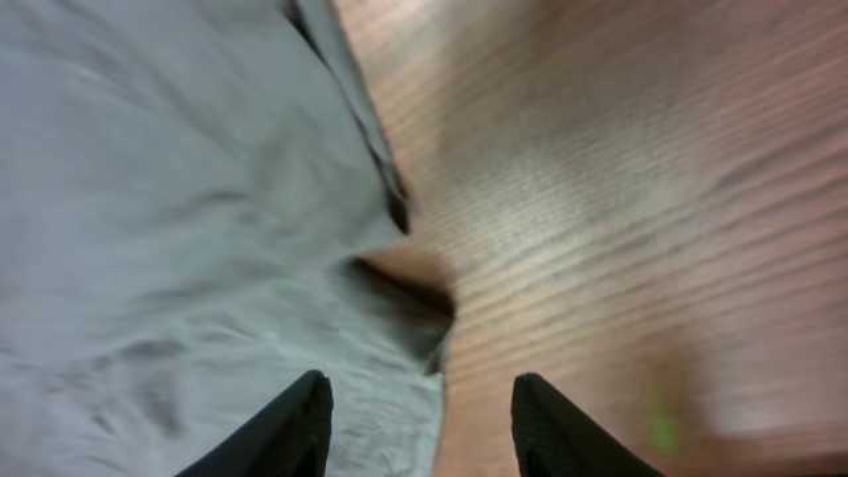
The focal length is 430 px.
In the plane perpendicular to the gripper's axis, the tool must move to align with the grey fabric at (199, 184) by 0.093 meters left and 0.017 meters up.
